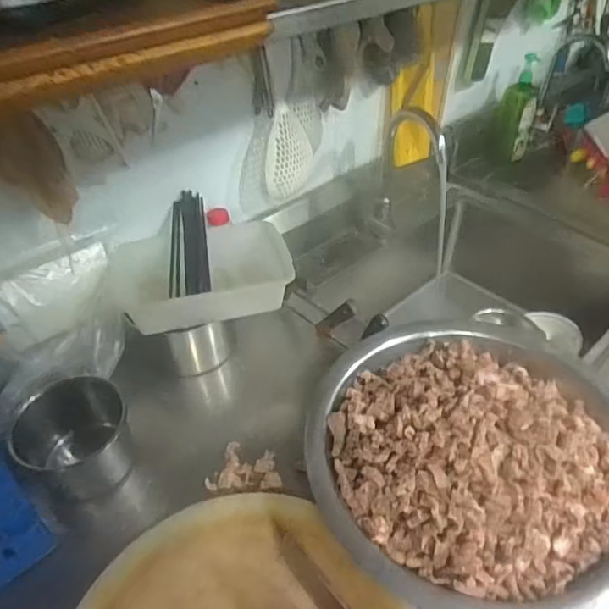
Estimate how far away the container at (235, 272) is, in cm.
89.4
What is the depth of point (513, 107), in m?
1.399
